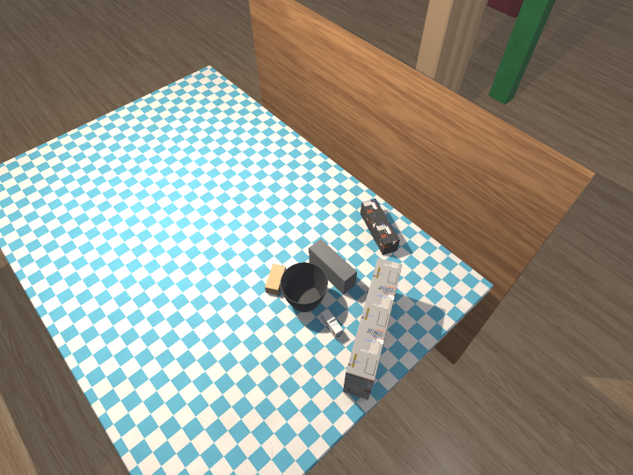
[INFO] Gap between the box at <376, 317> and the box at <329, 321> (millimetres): 31 mm
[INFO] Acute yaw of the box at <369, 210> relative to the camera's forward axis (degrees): 20 degrees
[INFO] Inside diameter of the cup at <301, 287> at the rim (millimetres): 92 mm
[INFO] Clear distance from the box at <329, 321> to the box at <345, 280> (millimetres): 54 mm
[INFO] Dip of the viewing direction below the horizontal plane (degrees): 55 degrees
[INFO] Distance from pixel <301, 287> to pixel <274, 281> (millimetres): 59 mm
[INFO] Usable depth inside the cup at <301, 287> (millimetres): 65 mm
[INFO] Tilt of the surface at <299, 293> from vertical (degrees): 90 degrees
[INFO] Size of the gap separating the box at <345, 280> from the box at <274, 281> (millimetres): 55 mm
